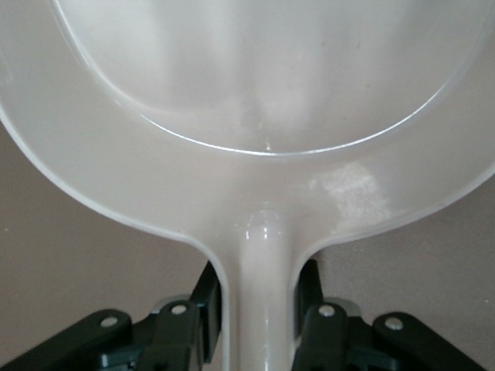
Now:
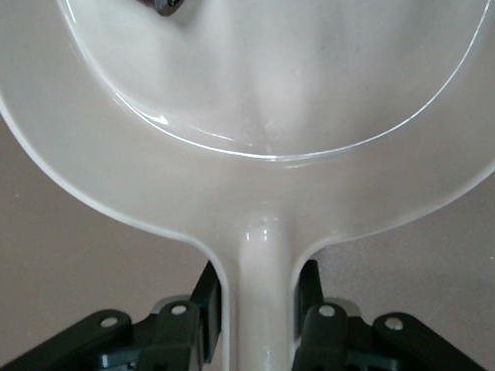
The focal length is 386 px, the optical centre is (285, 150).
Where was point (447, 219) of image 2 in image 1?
[440, 261]
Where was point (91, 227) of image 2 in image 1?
[80, 262]
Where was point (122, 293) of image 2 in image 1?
hidden
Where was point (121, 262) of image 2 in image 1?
[109, 297]
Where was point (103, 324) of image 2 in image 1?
on the gripper
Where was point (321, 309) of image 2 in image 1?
on the gripper
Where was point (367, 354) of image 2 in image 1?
on the gripper
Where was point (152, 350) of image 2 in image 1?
on the gripper
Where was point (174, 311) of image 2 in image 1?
on the gripper
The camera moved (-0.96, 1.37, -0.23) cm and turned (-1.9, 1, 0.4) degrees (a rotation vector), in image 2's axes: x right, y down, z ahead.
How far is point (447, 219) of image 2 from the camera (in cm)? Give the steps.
Match in image 1: (440, 261)
Lens distortion: small
With the camera's turn undone = (440, 261) rotated by (1.9, -1, -0.4) degrees = (432, 246)
Shift in y = 246 - 219 = 27 px
Pixels from centre = 246 - 150 = 96 px
Depth = (focal length × move down - pixels from centre × move ahead) / shift = (386 × 1.37 - 96 × (-0.23)) / 27 = (528.82 - (-22.08)) / 27 = 550.9 / 27 = 20.4 cm
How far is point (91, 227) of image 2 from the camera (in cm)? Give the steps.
Match in image 1: (80, 262)
Lens distortion: small
With the camera's turn undone = (80, 262) rotated by (1.9, -1, -0.4) degrees = (74, 251)
Shift in y = 251 - 227 = 24 px
Pixels from centre = 251 - 150 = 101 px
Depth = (focal length × move down - pixels from centre × move ahead) / shift = (386 × 1.37 - 101 × (-0.23)) / 24 = (528.82 - (-23.23)) / 24 = 552.05 / 24 = 23.0 cm
